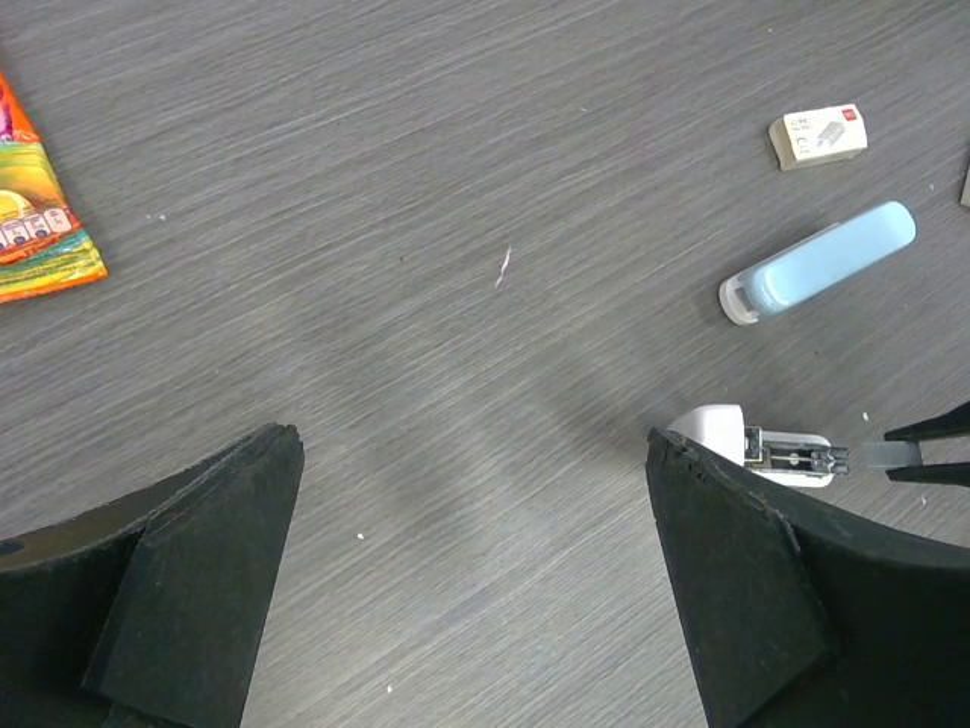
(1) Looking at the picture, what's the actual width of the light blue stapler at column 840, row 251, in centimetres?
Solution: My estimate is 2.8 centimetres.
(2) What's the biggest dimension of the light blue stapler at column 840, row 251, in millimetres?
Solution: My estimate is 112 millimetres.
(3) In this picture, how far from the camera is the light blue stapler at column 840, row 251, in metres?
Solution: The depth is 0.320 metres.
